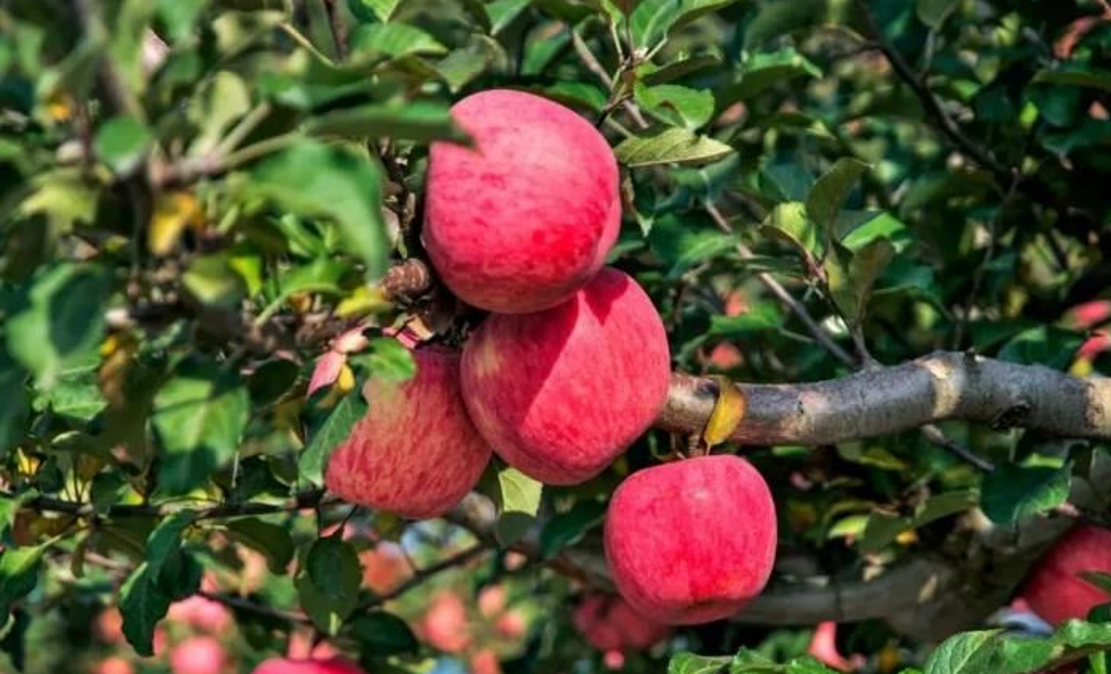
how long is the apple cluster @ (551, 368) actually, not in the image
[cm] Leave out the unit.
22.3
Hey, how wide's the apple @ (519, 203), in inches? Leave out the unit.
3.2
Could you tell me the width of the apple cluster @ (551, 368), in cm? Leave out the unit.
14.6
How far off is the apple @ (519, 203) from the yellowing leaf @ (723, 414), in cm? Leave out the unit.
17.7
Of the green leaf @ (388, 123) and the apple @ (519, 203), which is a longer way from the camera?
apple
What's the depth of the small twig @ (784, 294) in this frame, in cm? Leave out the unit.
137.3
